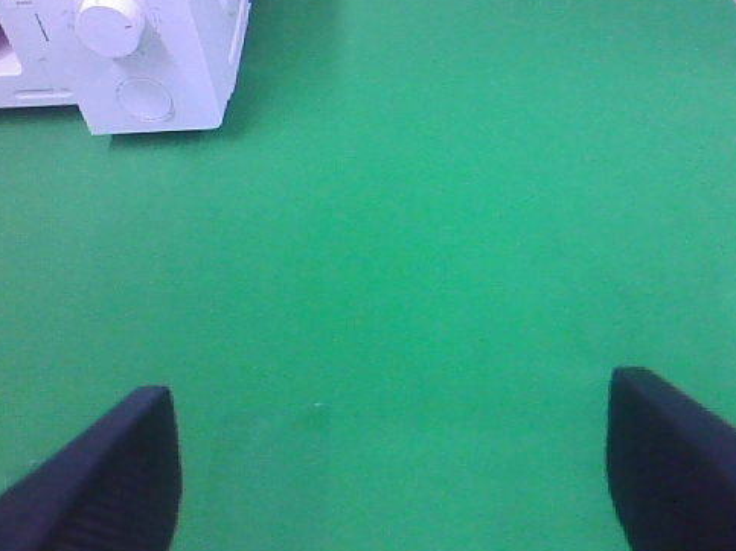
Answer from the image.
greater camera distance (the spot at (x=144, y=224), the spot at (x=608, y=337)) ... spot at (x=144, y=224)
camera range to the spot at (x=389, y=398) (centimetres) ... 40
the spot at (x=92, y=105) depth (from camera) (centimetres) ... 50
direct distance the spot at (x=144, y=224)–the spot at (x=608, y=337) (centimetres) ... 29
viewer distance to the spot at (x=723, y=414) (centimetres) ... 39
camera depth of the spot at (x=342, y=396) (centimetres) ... 41
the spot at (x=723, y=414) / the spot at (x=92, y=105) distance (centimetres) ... 42
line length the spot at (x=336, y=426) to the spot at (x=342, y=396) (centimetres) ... 2
